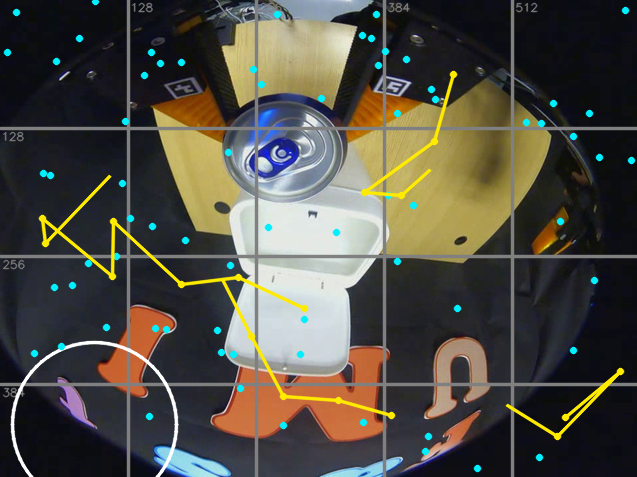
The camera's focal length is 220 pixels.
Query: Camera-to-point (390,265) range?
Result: About 59 cm
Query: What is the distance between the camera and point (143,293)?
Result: About 36 cm
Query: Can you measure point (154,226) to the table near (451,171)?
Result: About 83 cm
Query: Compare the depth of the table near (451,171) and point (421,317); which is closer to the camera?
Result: The table near (451,171)
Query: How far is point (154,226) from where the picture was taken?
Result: About 52 cm
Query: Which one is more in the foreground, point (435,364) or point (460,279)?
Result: Point (435,364)
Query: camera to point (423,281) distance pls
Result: About 56 cm
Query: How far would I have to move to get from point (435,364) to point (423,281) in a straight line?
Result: About 28 cm
